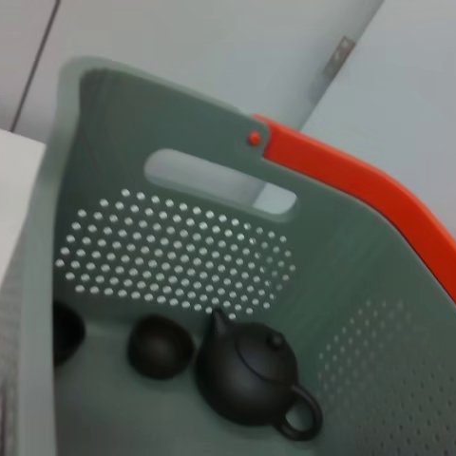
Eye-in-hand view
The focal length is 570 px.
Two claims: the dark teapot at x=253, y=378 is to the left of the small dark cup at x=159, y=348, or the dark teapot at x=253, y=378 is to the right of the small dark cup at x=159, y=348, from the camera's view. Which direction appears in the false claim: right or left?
left
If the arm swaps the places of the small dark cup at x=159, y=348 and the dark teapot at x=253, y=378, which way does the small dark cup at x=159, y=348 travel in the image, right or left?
right
